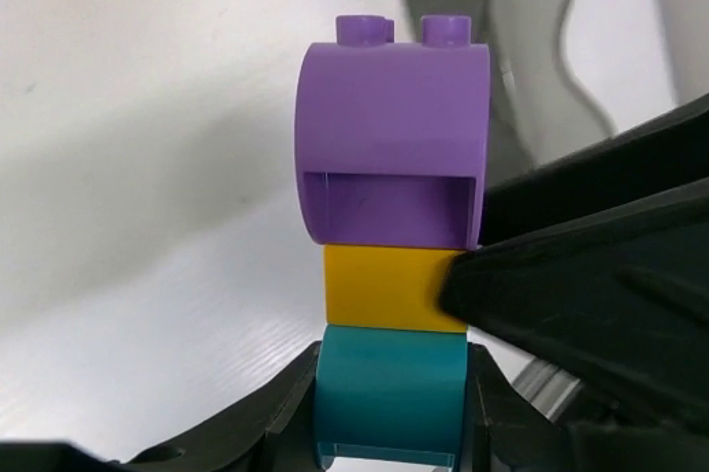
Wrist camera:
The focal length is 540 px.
the purple brick real width	3.2 centimeters.
the purple brick distance from lens	8.9 centimeters.
